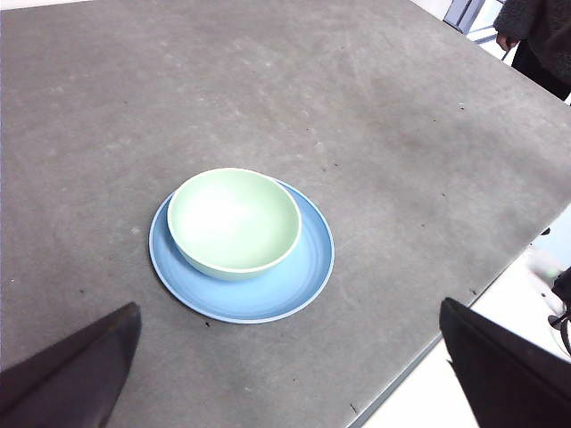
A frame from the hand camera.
- How big is the gap between the gripper tips and the plate at pixel [303, 268]? A rough figure will do. Reply in plain English.
- The separation between the fingertips and the plate at pixel [303, 268] measures 34 centimetres.
- To center the gripper on the bowl at pixel [234, 218], go left or right? Reply in plain English.
- Relative to the end effector, the bowl at pixel [234, 218] falls on the left.
- Could you estimate how far the bowl at pixel [234, 218] is from the camera? A rough figure will do. Reply in plain English.
- The bowl at pixel [234, 218] lies at roughly 49 centimetres from the camera.
